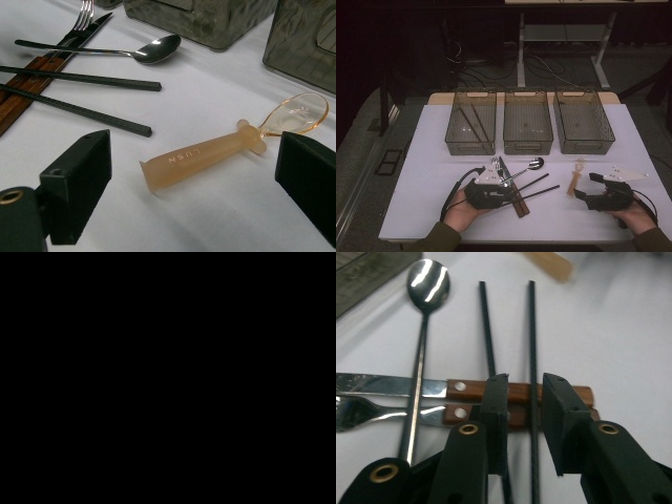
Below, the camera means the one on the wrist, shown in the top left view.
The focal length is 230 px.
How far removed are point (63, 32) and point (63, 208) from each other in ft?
0.903

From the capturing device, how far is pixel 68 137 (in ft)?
0.567

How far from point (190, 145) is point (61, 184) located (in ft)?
0.302

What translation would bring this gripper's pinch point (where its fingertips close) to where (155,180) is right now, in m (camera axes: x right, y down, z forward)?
(-0.017, 0.024, 0.019)

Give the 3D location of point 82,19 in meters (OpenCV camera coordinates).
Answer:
(-0.107, -0.134, 0.287)

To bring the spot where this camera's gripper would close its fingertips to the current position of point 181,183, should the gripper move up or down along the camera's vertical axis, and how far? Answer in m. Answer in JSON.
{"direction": "down", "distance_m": 0.028}

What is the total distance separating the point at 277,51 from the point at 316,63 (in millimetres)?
30

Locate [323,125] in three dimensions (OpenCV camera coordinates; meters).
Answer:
(0.108, 0.000, 0.156)

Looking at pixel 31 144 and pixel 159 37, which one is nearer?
pixel 31 144

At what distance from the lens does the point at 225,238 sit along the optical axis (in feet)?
0.385

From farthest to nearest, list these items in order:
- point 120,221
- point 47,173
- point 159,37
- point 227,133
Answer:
point 159,37 > point 227,133 > point 120,221 > point 47,173

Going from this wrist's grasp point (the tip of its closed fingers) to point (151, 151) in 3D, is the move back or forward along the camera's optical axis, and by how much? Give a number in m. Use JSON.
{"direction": "forward", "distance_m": 0.044}

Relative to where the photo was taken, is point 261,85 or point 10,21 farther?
point 10,21

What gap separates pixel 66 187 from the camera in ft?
0.203

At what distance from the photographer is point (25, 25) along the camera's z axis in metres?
0.305

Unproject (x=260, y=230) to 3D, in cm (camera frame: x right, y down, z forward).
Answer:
(4.8, 5.4, 11.7)

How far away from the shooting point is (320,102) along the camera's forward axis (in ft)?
0.542

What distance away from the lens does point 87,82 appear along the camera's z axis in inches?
8.30

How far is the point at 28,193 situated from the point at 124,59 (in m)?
0.189

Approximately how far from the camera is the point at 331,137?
0.150 metres

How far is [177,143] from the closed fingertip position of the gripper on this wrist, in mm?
46

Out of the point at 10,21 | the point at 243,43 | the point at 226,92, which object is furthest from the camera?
the point at 10,21

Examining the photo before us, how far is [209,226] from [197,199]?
0.051 ft

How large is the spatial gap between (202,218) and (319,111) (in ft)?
0.368

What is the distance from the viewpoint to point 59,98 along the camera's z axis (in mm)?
203

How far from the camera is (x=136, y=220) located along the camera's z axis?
128mm
